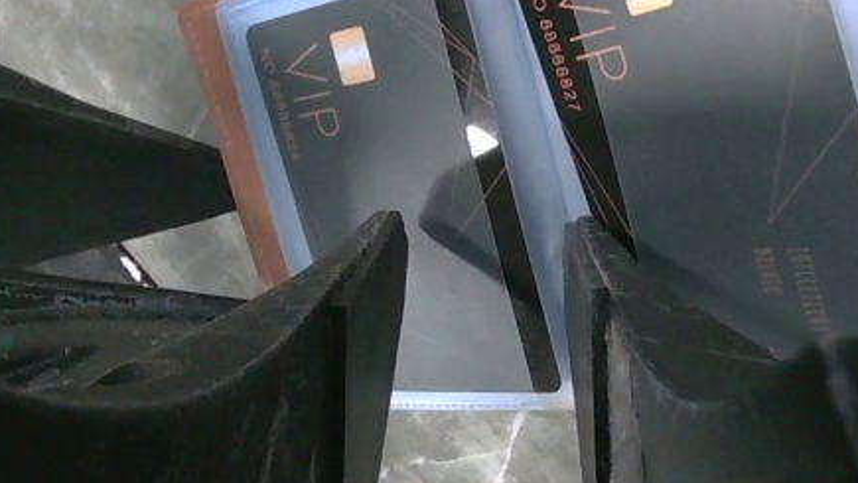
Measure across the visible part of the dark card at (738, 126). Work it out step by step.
Real span ≈ 4.7 cm
Endpoints: (582, 175), (854, 91)
Span in pixels = sqrt((854 - 582)^2 + (175 - 91)^2) = 285 px
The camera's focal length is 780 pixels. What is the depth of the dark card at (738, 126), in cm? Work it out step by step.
Depth = focal length * real span / span in pixels = 780 * 4.7 / 285 = 12.9 cm
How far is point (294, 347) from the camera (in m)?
0.085
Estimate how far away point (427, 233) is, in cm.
16.1
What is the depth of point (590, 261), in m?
0.116
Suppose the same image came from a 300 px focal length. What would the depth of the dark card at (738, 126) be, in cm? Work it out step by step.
Depth = focal length * real span / span in pixels = 300 * 4.7 / 285 = 4.9 cm
